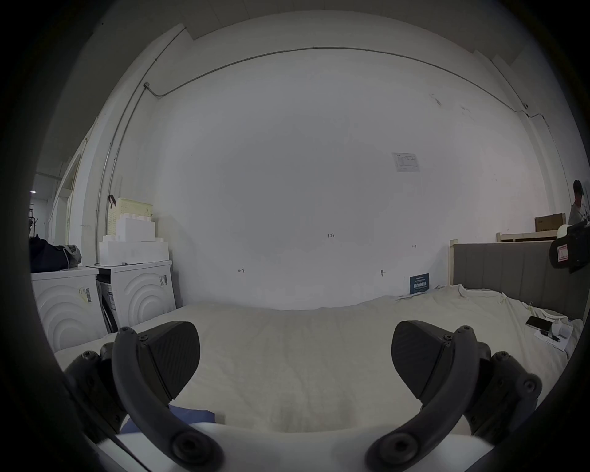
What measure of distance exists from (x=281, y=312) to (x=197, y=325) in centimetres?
49.8

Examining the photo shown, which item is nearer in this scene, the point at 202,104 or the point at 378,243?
the point at 378,243

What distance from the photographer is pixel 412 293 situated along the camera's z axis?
3.399 ft

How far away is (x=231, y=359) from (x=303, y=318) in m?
0.472

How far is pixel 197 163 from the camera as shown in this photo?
128.8 cm

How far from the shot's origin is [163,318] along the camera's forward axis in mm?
781

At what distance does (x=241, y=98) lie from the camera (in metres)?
1.274

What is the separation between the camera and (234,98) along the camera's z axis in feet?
4.214

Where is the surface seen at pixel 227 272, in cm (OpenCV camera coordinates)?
(-50.1, 26.4, 120.9)

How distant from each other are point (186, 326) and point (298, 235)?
3.602 feet

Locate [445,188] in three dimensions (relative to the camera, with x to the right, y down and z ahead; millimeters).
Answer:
(1218, -390, 1041)

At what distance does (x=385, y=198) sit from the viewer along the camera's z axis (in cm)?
110.5

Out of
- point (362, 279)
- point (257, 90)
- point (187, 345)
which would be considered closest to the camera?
point (187, 345)

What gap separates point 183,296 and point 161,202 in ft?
2.959

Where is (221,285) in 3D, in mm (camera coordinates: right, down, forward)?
(-562, 370, 1211)

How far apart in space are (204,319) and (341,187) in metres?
1.211

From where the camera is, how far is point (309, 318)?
880 millimetres

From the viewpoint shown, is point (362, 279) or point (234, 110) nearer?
point (362, 279)

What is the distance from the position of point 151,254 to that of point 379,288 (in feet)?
5.432

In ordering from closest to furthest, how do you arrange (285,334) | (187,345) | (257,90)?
(187,345), (285,334), (257,90)

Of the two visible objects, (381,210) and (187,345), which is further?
(381,210)

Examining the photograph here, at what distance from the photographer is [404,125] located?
109.9 centimetres

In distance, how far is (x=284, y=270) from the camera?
1159mm
